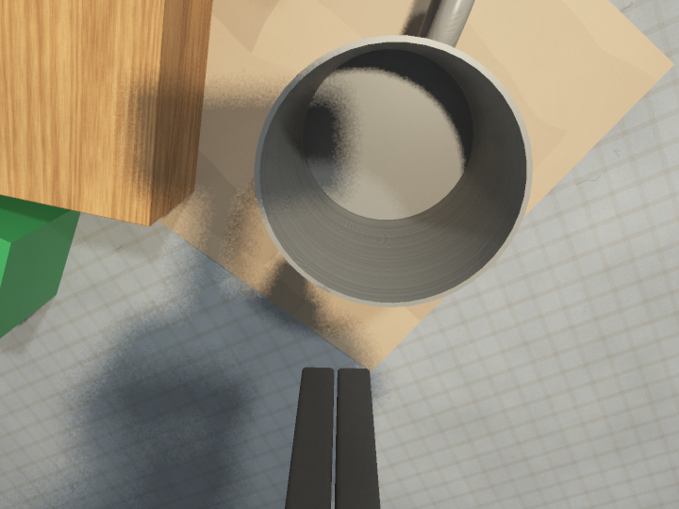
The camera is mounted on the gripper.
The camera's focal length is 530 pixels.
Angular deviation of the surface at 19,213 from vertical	0 degrees
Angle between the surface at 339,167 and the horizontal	0 degrees
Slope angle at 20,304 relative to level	90 degrees
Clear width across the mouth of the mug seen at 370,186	8.7 centimetres
